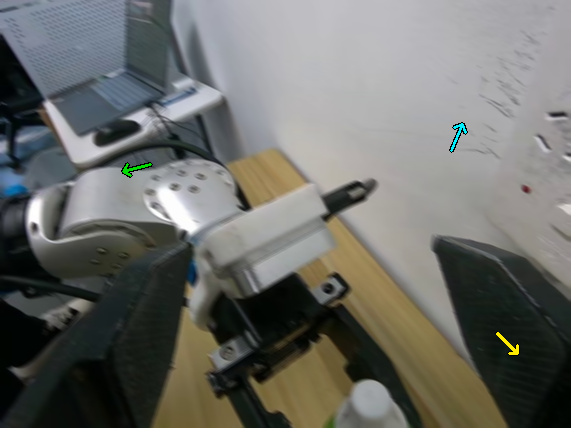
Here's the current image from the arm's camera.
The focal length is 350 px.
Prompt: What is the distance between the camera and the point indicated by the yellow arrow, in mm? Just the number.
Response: 69

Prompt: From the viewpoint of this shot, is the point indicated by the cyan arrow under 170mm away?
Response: no

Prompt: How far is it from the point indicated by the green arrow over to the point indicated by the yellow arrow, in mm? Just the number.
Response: 216

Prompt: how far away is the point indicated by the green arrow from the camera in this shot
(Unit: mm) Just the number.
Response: 217

